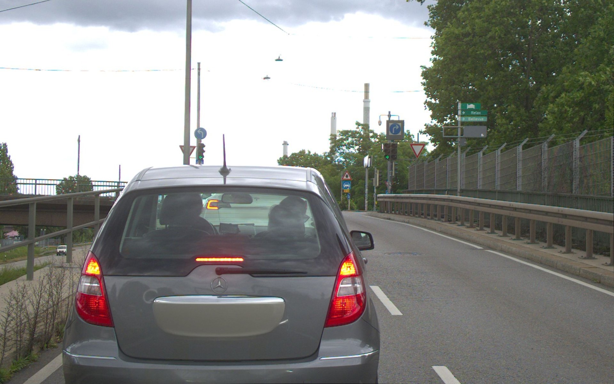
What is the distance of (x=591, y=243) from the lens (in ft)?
68.8

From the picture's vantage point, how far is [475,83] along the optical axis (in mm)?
42985

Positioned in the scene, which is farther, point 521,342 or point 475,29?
point 475,29

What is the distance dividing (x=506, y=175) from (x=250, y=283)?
24.9 meters

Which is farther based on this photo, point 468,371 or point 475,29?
point 475,29

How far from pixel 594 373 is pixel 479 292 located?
18.5 feet

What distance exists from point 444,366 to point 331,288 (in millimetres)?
3360

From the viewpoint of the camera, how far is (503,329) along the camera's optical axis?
11032mm

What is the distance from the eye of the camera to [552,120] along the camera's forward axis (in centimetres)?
3791

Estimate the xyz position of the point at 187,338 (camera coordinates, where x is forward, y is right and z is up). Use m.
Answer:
(5.73, -0.62, -0.78)

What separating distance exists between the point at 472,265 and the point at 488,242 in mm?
6113

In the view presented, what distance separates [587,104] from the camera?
31.7 meters

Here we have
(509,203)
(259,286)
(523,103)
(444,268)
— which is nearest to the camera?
(259,286)

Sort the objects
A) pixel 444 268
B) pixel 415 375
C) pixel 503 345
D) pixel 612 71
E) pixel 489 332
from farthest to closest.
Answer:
pixel 612 71, pixel 444 268, pixel 489 332, pixel 503 345, pixel 415 375

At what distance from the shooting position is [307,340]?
18.8ft

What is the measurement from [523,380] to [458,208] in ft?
90.2

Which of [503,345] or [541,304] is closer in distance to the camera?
[503,345]

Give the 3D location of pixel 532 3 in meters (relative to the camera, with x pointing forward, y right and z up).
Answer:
(35.07, 7.28, 5.86)

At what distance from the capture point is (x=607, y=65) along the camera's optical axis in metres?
32.7

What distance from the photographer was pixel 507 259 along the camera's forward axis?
20138mm

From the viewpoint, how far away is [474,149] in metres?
39.9

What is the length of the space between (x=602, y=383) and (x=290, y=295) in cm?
346

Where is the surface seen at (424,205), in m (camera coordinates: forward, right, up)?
(43.26, 4.73, -0.69)
